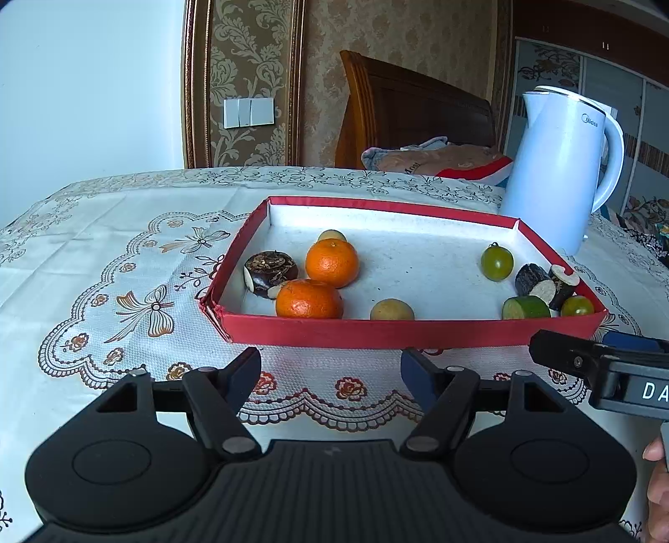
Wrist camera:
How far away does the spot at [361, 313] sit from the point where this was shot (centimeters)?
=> Approximately 23.3cm.
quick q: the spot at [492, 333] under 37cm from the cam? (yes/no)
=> yes
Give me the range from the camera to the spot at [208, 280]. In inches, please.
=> It's 10.0in away.
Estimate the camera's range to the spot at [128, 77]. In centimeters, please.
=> 57.4cm, roughly.
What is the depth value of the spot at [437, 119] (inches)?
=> The depth is 58.0in.
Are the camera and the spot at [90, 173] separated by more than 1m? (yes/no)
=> no
